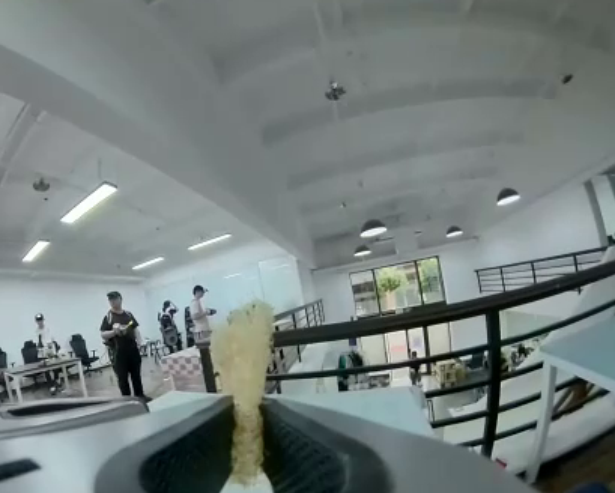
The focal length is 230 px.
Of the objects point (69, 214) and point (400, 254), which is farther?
point (400, 254)

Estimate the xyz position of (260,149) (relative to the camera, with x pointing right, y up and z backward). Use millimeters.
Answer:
(-670, 1524, -3417)

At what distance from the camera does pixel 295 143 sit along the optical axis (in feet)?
12.458

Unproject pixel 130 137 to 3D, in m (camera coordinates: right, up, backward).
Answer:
(-0.913, 0.643, -0.960)

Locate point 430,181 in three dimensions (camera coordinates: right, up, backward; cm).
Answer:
(312.1, 168.5, -563.5)

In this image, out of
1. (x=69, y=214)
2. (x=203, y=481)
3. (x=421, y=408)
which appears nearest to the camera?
(x=203, y=481)

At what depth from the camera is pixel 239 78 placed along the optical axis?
235.4cm

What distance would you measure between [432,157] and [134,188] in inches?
230.71

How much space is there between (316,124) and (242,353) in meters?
3.922

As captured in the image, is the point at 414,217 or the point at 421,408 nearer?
the point at 421,408

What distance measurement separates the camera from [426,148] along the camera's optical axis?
4464mm

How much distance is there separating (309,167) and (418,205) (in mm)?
3793

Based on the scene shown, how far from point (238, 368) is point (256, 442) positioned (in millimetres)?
38

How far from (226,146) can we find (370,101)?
2.400 metres

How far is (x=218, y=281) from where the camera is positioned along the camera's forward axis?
5351 millimetres

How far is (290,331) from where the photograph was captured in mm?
1098

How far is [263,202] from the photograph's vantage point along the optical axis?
295.8 cm

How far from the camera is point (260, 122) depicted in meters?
3.156

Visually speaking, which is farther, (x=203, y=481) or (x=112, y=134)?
(x=112, y=134)

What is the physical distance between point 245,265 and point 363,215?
3.596 meters

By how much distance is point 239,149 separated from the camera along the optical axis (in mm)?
2464

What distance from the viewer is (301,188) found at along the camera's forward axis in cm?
508.4

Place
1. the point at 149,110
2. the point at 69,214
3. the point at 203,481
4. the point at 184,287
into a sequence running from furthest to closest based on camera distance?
the point at 184,287, the point at 69,214, the point at 149,110, the point at 203,481
